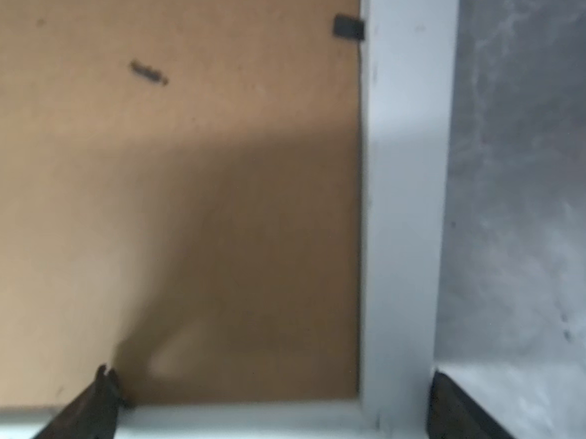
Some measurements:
Q: Along the approach direction, how far must the gripper still advance to reach the plain brown backing board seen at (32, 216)? No need to be exact. Tell me briefly.
A: Still 2 centimetres.
Q: What is the lateral distance, with direction, from the gripper tips to the plain brown backing board? No need to be exact. Tell me briefly.
A: Estimate: 7 centimetres to the left.
Q: My hand camera: how far up or down to the plain brown backing board from my aim? No need to be exact. Answer in a sentence.
A: Go 4 centimetres up.
